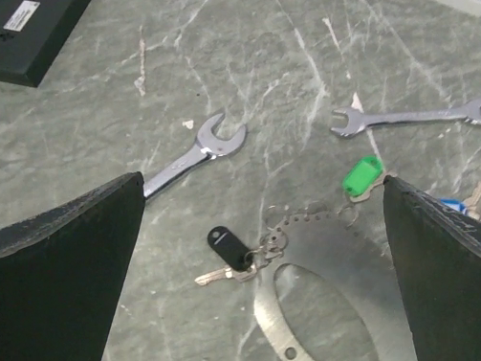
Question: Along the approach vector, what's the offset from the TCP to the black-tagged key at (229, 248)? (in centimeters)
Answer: 7.2cm.

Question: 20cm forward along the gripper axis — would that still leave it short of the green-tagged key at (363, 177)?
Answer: No.

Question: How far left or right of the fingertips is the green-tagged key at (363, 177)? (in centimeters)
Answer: Right 8.5cm.

